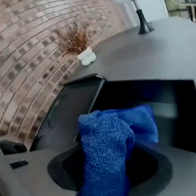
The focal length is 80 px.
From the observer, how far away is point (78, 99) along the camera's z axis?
0.467ft

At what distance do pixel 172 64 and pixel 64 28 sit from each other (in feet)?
2.844

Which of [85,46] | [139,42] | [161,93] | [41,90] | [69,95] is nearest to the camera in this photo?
[161,93]

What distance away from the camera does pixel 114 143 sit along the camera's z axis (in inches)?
2.60

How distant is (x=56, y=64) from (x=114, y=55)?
469 mm

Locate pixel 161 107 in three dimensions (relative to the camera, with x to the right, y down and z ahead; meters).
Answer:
(0.108, 0.017, 0.115)

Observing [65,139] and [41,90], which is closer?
[65,139]

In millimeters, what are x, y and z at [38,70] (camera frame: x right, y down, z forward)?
(-415, -187, 497)

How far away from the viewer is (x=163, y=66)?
15.6cm

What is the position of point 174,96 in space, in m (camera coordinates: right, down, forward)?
(0.112, -0.003, 0.091)

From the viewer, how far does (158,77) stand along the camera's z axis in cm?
15.0

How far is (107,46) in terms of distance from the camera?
51.3 cm

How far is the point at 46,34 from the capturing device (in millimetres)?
496

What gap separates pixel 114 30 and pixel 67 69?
126.5 centimetres

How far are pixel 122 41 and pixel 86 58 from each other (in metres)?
0.237

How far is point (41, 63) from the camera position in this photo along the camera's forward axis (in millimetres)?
506

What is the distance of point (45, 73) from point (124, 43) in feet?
1.821

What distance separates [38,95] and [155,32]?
78.4cm

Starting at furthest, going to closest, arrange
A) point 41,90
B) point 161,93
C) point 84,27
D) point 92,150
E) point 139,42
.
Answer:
point 84,27, point 41,90, point 139,42, point 161,93, point 92,150

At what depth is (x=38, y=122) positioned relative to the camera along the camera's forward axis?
49.4cm

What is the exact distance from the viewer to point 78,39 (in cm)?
35.7

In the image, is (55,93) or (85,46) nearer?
(85,46)

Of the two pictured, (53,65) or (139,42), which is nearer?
(139,42)
